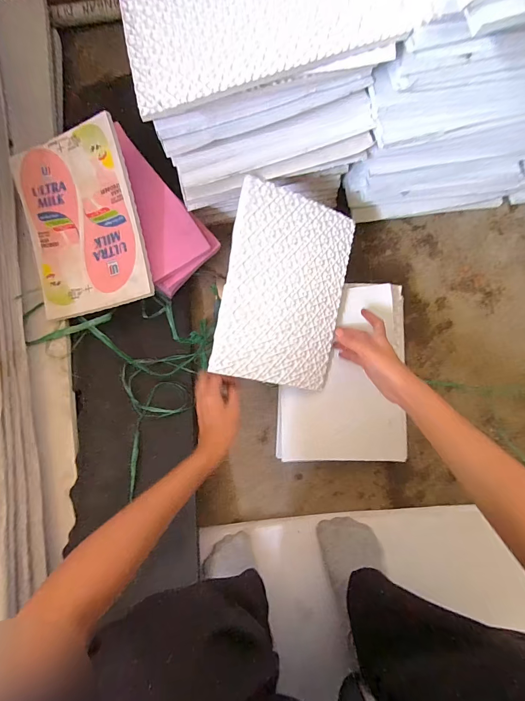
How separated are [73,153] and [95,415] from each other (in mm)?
414

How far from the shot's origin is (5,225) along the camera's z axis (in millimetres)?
548

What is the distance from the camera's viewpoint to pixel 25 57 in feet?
2.033

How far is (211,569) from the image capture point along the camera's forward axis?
0.495m

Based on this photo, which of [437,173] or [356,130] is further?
[437,173]

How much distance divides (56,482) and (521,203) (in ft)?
3.085

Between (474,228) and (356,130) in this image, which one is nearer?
(356,130)

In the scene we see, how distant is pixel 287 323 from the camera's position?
0.480 metres

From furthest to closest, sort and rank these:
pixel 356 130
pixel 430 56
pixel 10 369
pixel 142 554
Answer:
pixel 10 369 → pixel 356 130 → pixel 430 56 → pixel 142 554

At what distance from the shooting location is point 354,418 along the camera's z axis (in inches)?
20.10

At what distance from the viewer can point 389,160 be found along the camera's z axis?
0.492m

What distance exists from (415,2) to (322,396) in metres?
0.471

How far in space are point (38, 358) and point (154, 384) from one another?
0.195 m

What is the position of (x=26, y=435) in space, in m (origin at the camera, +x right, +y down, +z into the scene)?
(-0.363, 0.131, 0.509)

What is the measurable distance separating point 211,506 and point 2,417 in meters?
0.345

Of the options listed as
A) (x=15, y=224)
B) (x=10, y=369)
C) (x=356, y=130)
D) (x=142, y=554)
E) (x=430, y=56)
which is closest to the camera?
(x=142, y=554)

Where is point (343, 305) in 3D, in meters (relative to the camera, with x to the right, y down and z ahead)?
(0.129, -0.073, 0.529)

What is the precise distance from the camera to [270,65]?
1.126 feet

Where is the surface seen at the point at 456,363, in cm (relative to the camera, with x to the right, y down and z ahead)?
(34.0, 2.2, 58.0)

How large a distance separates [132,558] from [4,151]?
701mm

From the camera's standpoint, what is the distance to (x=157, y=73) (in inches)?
13.68

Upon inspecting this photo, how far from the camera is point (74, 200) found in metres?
0.529
